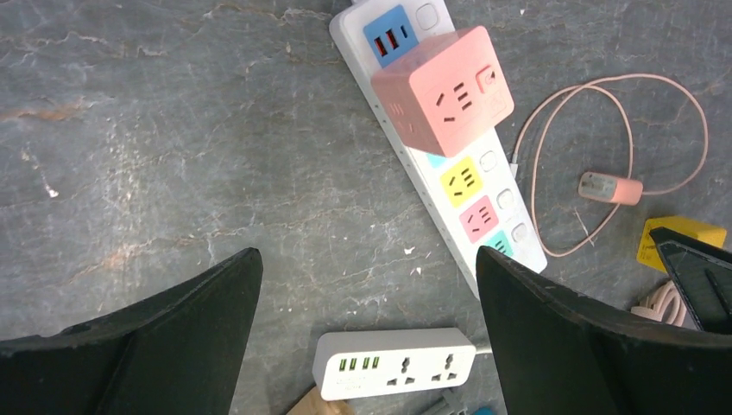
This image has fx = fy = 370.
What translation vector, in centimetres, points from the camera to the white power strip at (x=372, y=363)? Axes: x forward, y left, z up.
(33.0, 0.0, -13.7)
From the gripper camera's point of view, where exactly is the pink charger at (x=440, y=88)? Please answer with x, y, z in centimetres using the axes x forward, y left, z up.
(21.7, -4.0, 7.0)
